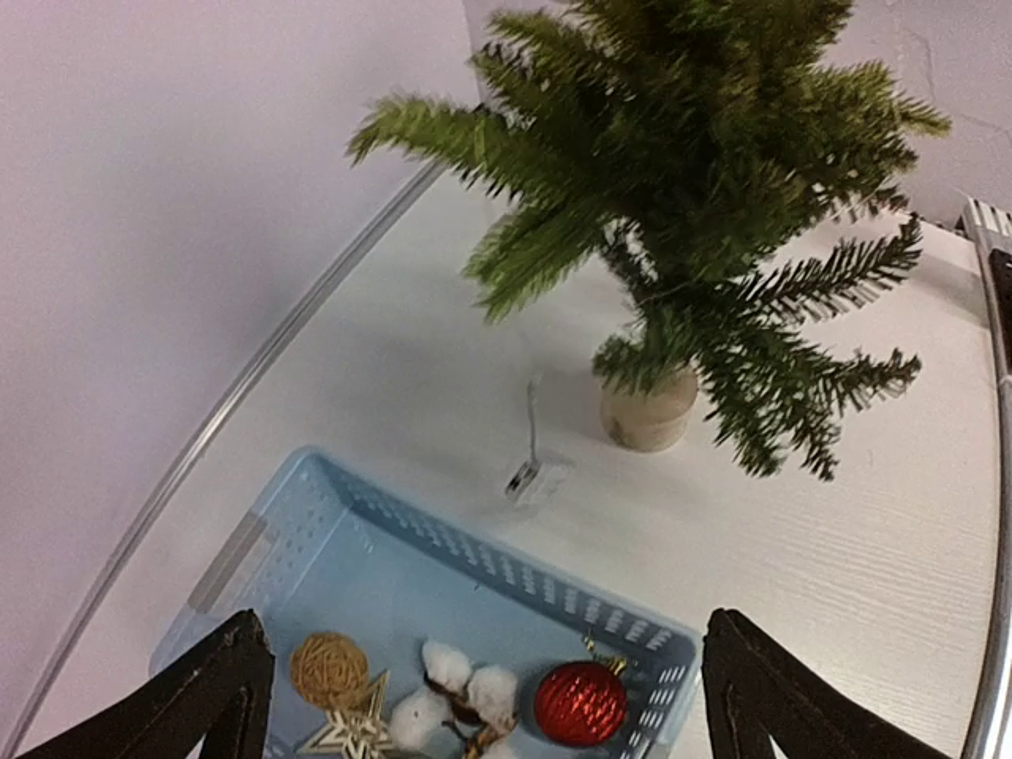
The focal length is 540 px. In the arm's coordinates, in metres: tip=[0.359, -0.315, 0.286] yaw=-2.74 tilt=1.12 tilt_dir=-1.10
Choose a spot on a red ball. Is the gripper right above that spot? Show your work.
Red ball: at (579, 704)
Going straight down, the gripper lands at: (549, 704)
Error right in the picture ≈ 0.017 m
Error up in the picture ≈ -0.002 m
Picture right, in the arm's axes = (cos(yaw), sin(yaw)) = (cos(-2.74), sin(-2.74)) = (-0.920, -0.391)
Picture up, in the arm's axes = (-sin(yaw), cos(yaw)) = (0.391, -0.920)
Move = error right * picture right + error up * picture up = 0.017 * (-0.920, -0.391) + (-0.002) * (0.391, -0.920) = (-0.016, -0.005) m
New position = tip + move = (0.359, -0.315) + (-0.016, -0.005) = (0.343, -0.320) m
Length of the move = sqrt((-0.016)^2 + (-0.005)^2) = 0.017 m
Lined up (within 0.02 m)? 0.017 < 0.02, so yes
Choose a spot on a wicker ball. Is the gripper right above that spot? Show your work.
Wicker ball: at (328, 669)
Going straight down, the gripper lands at: (549, 704)
Error right in the picture ≈ -0.142 m
Error up in the picture ≈ 0.019 m
Picture right, in the arm's axes = (cos(yaw), sin(yaw)) = (cos(-2.74), sin(-2.74)) = (-0.920, -0.391)
Picture up, in the arm's axes = (-sin(yaw), cos(yaw)) = (0.391, -0.920)
Move = error right * picture right + error up * picture up = -0.142 * (-0.920, -0.391) + 0.019 * (0.391, -0.920) = (0.138, 0.038) m
New position = tip + move = (0.359, -0.315) + (0.138, 0.038) = (0.497, -0.277) m
Length of the move = sqrt(0.138^2 + 0.038^2) = 0.143 m
Lined up (within 0.02 m)? 0.143 >= 0.02, so no
